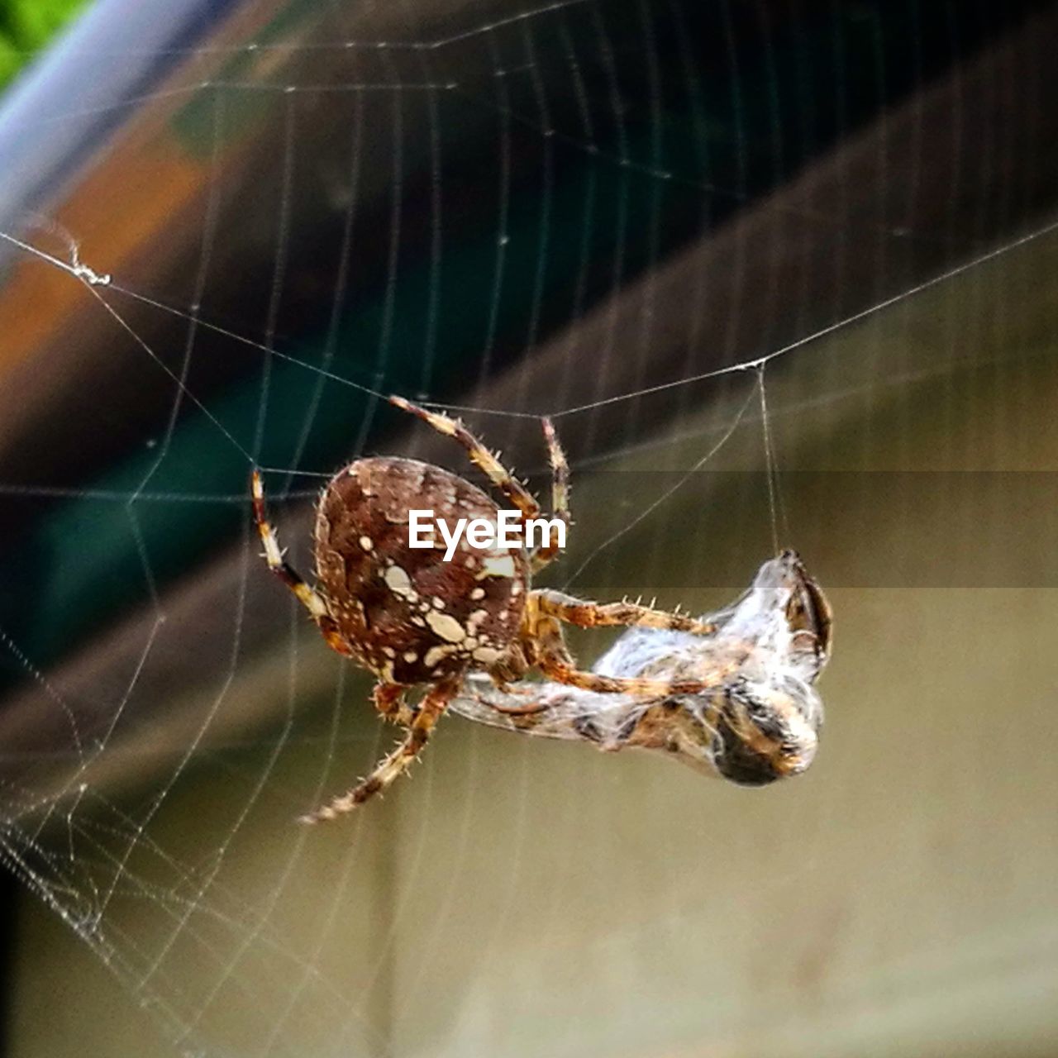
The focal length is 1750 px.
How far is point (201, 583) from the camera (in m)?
0.126
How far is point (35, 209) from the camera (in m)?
0.097
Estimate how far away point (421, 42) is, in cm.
11.3
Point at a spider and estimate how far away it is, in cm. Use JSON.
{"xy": [445, 596], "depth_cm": 10.1}
